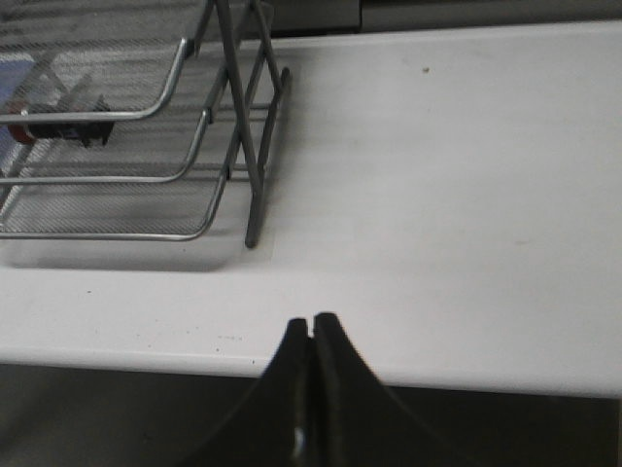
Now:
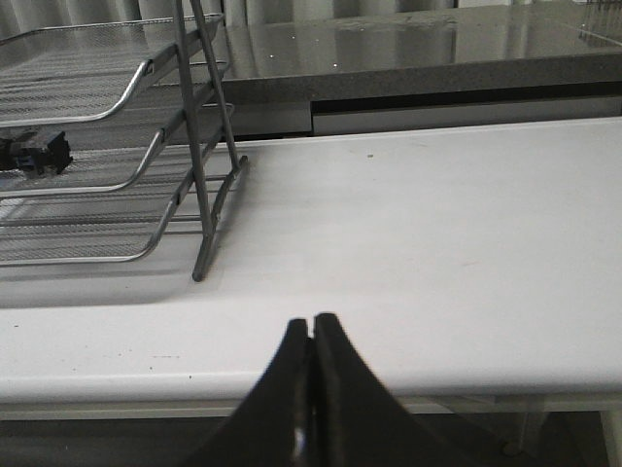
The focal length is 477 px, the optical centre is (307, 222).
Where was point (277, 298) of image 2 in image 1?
[328, 273]
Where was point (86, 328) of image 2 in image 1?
[154, 298]
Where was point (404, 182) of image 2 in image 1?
[462, 115]
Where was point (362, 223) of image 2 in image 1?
[413, 175]
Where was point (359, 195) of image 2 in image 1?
[411, 132]
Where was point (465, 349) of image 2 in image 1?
[509, 350]
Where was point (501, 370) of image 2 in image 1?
[542, 376]
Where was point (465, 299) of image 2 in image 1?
[514, 287]
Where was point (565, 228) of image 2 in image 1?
out of view
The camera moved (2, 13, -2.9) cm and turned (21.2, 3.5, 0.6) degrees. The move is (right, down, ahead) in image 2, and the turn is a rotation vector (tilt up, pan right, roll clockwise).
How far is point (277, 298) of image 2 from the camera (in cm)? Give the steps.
In image 1: (328, 273)
Lens distortion: small
With the camera's turn undone = (328, 273) rotated by (-21.2, -3.5, -0.6) degrees = (301, 468)
Disparity in y = 468 − 298 = 170 px
Pixels from centre = 468 − 222 = 246 px
Depth = (focal length × move down − pixels from centre × move ahead) ÷ disparity = (477 × 13 − 246 × (-2.9)) ÷ 170 = (6201 − (-713.4)) ÷ 170 = 6914.4 ÷ 170 = 40.7 cm
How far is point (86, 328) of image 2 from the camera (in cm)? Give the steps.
In image 1: (154, 298)
Lens distortion: small
With the camera's turn undone = (154, 298) rotated by (-21.2, -3.5, -0.6) degrees = (98, 507)
Disparity in y = 507 − 328 = 179 px
Pixels from centre = 507 − 222 = 285 px
Depth = (focal length × move down − pixels from centre × move ahead) ÷ disparity = (477 × 13 − 285 × (-2.9)) ÷ 179 = (6201 − (-826.5)) ÷ 179 = 7027.5 ÷ 179 = 39.3 cm
